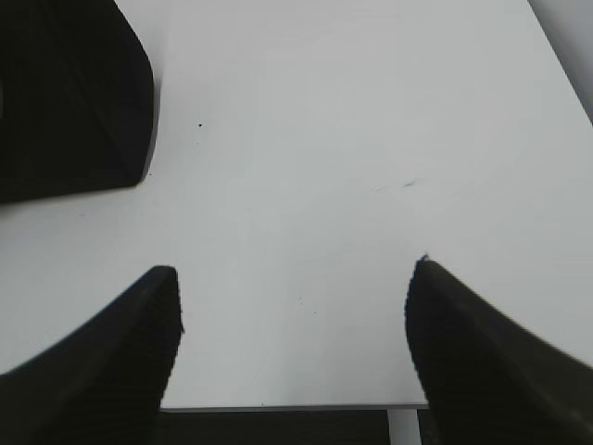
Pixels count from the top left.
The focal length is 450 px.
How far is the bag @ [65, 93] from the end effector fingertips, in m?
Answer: 0.309
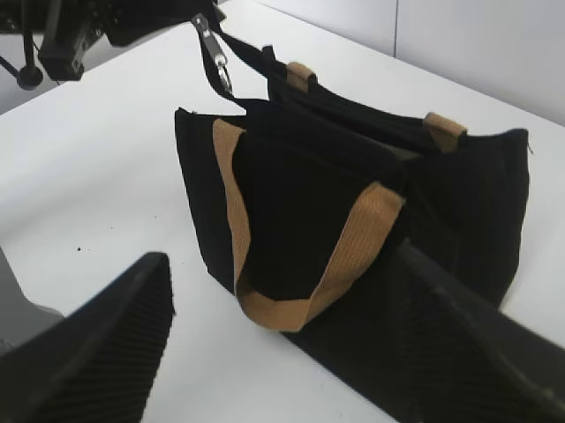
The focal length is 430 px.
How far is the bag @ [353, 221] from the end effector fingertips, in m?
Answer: 0.142
